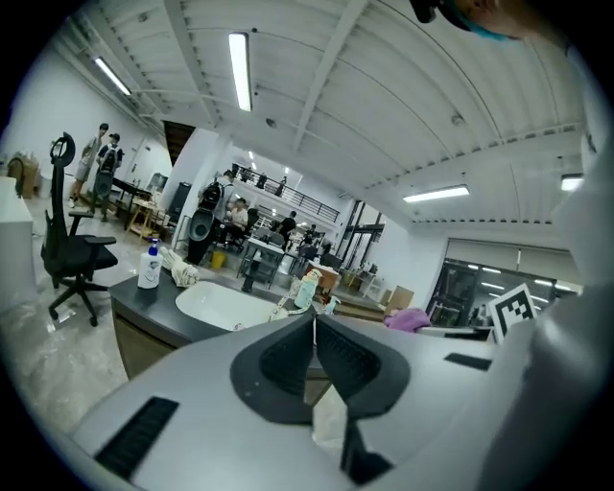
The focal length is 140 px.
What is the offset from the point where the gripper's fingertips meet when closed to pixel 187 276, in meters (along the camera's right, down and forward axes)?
(-0.456, 0.066, 0.329)

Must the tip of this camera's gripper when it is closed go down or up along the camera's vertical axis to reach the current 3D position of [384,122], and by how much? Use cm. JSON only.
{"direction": "up", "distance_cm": 158.2}

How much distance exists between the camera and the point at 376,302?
3744 mm

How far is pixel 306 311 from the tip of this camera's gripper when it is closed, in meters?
0.68

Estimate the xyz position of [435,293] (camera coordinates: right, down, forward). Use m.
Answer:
(3.058, 1.205, 2.767)

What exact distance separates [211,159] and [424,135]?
3.50 meters

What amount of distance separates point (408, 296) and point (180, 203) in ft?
18.98

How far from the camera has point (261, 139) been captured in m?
2.55

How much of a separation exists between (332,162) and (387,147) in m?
1.22

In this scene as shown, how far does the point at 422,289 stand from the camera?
9.761ft

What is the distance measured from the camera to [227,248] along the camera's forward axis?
3.00m

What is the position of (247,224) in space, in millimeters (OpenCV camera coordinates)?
(-1436, -462, 3266)

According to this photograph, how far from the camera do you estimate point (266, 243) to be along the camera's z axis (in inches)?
122.04

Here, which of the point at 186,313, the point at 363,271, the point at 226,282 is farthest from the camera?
the point at 363,271

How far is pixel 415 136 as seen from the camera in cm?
132.8

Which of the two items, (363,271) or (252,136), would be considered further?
(363,271)

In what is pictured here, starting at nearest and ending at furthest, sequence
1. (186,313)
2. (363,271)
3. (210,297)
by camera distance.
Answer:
(186,313), (210,297), (363,271)

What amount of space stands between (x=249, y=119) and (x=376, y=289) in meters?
5.17

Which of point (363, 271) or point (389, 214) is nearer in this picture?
point (389, 214)

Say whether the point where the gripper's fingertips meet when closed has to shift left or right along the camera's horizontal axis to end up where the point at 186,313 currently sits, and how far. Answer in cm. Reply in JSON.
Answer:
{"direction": "left", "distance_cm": 39.2}

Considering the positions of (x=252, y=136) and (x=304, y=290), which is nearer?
(x=304, y=290)

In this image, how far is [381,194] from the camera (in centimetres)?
303.6

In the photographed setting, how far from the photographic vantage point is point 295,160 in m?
2.77

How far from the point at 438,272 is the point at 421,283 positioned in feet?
1.64

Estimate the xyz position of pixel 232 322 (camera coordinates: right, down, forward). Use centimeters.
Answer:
(-29.0, 30.0, 47.8)

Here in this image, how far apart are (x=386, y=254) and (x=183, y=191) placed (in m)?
5.65

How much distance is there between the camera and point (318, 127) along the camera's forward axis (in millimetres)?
1904
